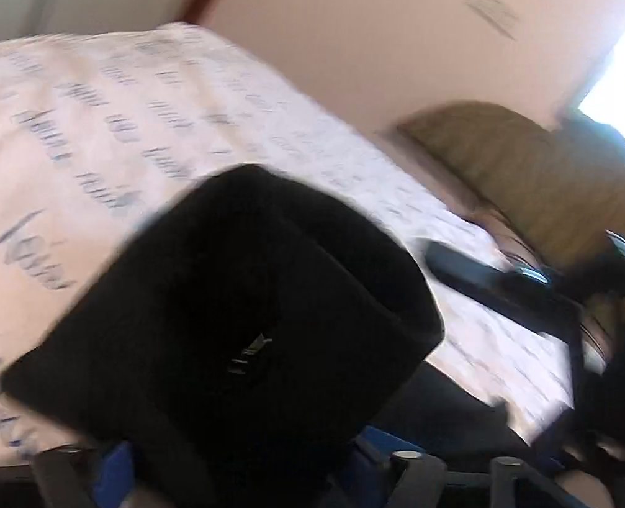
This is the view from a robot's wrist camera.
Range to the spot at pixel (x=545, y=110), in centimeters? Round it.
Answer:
137 cm
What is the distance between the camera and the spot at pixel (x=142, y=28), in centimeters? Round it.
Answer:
114 cm
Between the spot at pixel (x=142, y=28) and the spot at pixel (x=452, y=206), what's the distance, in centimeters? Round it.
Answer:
111 cm
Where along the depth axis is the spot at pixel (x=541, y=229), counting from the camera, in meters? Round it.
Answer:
1.49 m
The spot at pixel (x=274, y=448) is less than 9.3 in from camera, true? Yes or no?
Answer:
Yes
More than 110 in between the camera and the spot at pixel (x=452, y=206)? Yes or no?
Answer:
No
